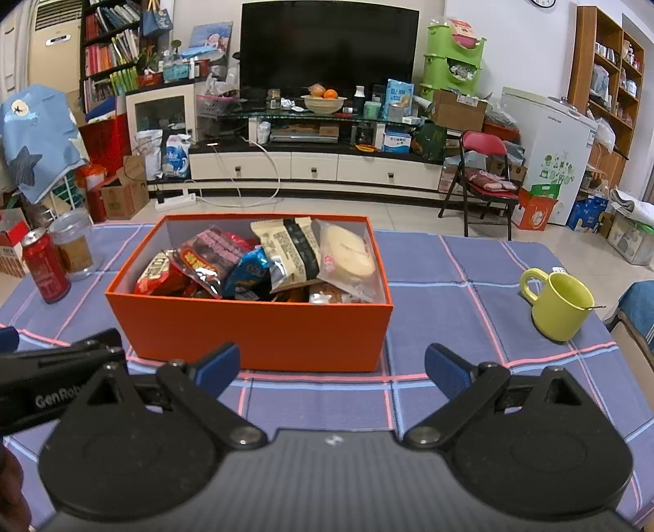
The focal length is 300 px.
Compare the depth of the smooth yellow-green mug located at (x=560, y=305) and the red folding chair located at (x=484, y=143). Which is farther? The red folding chair
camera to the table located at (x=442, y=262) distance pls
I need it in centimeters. 52.3 centimeters
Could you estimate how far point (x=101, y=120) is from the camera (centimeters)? 124.2 centimeters
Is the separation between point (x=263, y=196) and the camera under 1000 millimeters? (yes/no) No
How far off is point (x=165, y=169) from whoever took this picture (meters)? 1.520 meters
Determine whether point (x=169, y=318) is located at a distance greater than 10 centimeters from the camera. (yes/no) Yes
